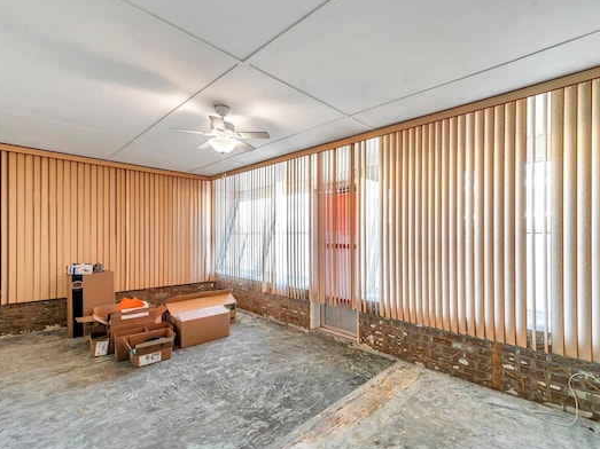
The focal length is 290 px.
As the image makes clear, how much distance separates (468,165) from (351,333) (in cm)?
264

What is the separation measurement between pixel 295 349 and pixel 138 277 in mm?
3345

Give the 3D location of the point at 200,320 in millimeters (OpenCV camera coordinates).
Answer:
(-1292, 1277, 3937)

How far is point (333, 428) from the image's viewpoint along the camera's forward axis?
207cm

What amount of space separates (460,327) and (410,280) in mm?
665

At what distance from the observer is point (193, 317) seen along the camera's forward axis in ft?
12.9

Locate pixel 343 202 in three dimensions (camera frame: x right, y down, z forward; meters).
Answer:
(0.60, -0.29, 3.82)

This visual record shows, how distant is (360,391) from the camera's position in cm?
256

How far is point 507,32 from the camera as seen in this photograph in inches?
67.1

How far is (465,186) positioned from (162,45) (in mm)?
2704

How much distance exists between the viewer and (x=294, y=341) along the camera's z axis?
3.86 metres

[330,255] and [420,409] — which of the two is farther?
[330,255]

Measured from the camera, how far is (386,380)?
8.96 ft

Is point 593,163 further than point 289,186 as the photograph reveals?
No

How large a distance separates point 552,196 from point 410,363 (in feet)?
7.02

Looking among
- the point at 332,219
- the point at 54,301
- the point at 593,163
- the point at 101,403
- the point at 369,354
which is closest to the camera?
the point at 593,163

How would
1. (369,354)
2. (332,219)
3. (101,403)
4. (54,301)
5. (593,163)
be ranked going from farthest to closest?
(54,301) → (332,219) → (369,354) → (101,403) → (593,163)

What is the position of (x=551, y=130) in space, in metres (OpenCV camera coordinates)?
(2.07, -0.78, 2.22)

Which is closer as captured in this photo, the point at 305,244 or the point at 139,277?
the point at 305,244

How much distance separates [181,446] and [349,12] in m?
2.92

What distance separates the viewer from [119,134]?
3801 millimetres

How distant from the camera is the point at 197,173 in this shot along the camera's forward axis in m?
6.03

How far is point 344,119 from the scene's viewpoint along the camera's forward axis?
3.15m
